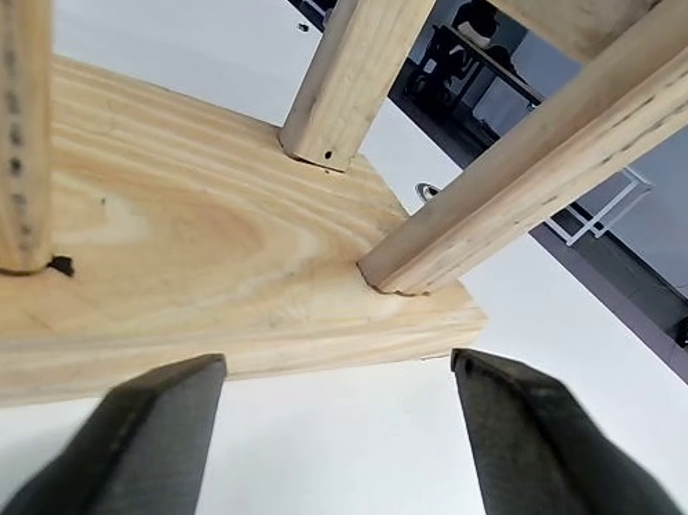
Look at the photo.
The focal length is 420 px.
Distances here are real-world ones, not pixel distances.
Question: I want to know how far pixel <77, 171> is from pixel <346, 397>.
Answer: I get 0.129 m.

Question: Out of pixel <25, 371> and pixel <77, 171>, which is closer in?
Answer: Pixel <25, 371> is the nearer one.

Question: I want to know how far pixel <480, 238> is from the camera.
Answer: About 0.162 m.

